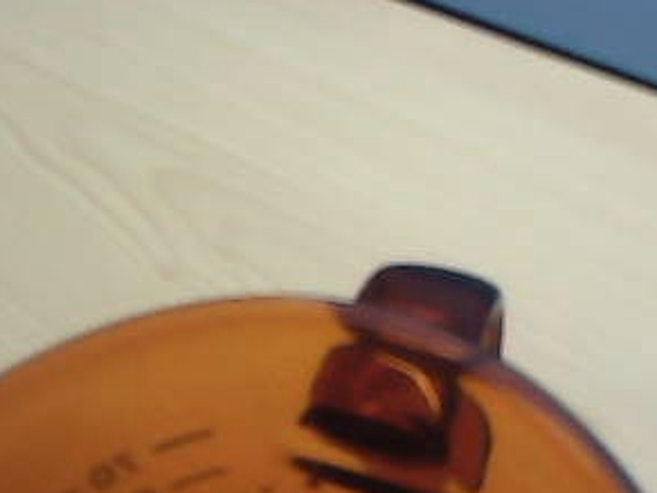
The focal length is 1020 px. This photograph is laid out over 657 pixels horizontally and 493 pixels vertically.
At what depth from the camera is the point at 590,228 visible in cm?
40.8

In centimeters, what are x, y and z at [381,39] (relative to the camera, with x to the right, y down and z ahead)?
(2.8, -11.1, 54.0)

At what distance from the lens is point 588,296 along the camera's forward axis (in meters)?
0.377

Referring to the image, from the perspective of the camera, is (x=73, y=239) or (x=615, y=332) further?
(x=73, y=239)

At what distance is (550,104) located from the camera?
482mm

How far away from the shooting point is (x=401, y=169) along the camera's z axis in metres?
0.446

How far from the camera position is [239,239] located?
414mm

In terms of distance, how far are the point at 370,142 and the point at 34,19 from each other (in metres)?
0.225

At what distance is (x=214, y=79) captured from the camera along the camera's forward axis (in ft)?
1.684

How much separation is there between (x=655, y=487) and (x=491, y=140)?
19.4 cm

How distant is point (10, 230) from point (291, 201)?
0.113 m

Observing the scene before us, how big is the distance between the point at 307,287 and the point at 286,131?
0.108 m

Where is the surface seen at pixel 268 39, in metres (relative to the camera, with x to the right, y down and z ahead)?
(-0.032, -0.111, 0.545)

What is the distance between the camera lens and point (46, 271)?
1.329 ft

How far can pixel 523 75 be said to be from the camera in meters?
0.504

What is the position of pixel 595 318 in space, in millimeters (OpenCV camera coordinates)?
(97, 26, 367)

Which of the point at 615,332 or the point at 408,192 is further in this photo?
the point at 408,192

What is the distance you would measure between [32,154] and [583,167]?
246mm

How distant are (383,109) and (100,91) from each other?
14.1 cm

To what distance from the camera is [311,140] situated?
0.467 m
